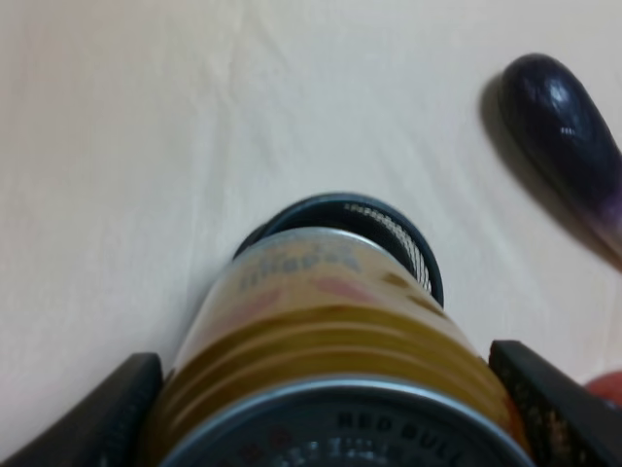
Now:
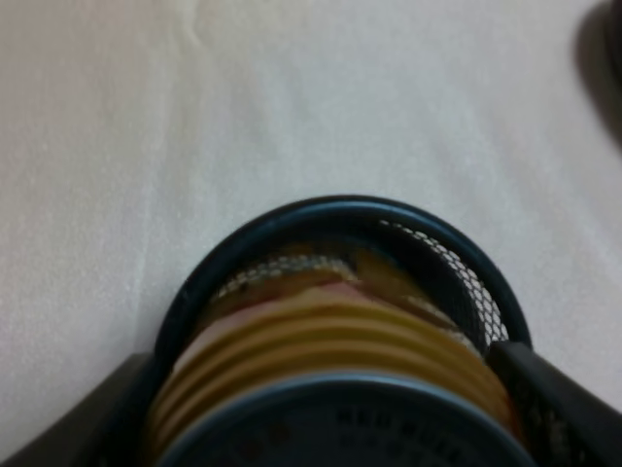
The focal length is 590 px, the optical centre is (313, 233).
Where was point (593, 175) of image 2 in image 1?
[493, 192]
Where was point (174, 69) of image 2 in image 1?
[213, 121]
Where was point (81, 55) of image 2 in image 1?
[151, 112]
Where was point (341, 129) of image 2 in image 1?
[325, 161]
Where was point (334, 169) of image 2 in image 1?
[320, 188]
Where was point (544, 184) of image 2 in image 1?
[461, 198]
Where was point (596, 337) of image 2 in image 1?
[498, 302]
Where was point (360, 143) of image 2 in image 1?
[337, 170]
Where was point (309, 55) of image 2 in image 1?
[303, 112]
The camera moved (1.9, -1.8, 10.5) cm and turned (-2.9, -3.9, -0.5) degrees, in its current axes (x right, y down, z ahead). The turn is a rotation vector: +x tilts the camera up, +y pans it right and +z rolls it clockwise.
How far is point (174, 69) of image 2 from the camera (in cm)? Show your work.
In image 1: (213, 121)
Lens distortion: small
Without the rotation = (213, 121) rotated by (2.9, 3.9, 0.5) degrees = (254, 90)
Shift in x = 254 - 174 = 80 px
Pixels from centre = 254 - 313 = -59 px
Depth = (focal length * move right - pixels from centre * move ahead) / shift = (590 * 1.9 - (-59) * 10.5) / 80 = (1121 - (-619.5)) / 80 = 1740.5 / 80 = 21.8 cm
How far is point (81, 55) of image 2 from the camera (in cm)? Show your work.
In image 1: (151, 112)
Lens distortion: small
Without the rotation = (151, 112) rotated by (2.9, 3.9, 0.5) degrees = (193, 82)
Shift in x = 193 - 81 = 112 px
Pixels from centre = 193 - 313 = -120 px
Depth = (focal length * move right - pixels from centre * move ahead) / shift = (590 * 1.9 - (-120) * 10.5) / 112 = (1121 - (-1260)) / 112 = 2381 / 112 = 21.3 cm
